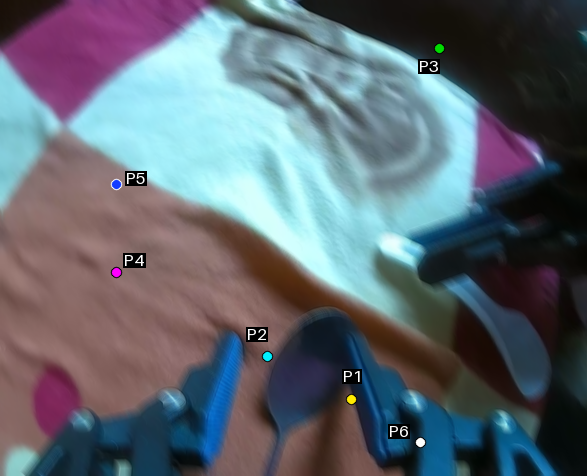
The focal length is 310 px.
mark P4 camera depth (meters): 0.123
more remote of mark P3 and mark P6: mark P3
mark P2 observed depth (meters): 0.121
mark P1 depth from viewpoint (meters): 0.118
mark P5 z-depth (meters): 0.142
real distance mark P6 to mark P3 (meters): 0.351
